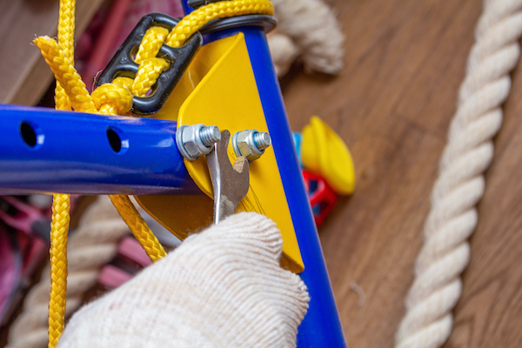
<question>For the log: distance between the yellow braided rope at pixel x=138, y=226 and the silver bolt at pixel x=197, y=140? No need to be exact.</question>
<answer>Around 68 mm.</answer>
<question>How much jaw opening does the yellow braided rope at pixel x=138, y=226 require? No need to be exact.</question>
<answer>Around 9 mm.</answer>
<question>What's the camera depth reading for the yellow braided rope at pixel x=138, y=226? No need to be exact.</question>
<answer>Around 408 mm.</answer>
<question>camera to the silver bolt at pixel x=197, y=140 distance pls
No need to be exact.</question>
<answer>Around 382 mm.</answer>
